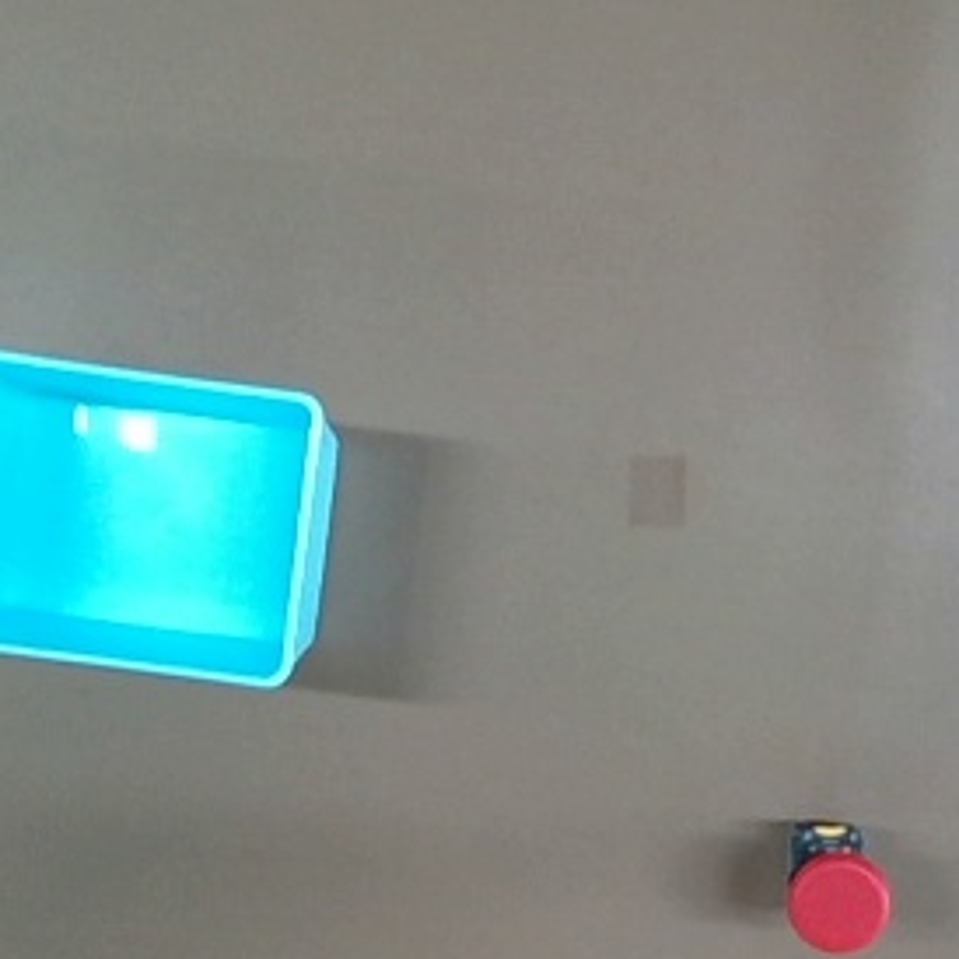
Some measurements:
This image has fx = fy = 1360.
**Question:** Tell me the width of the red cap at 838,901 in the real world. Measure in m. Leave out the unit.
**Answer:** 0.038

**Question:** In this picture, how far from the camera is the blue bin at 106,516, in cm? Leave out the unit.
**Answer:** 55.8

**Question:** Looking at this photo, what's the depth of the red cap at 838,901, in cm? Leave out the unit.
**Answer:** 50.9

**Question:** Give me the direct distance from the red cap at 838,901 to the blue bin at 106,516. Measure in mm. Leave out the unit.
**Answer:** 334

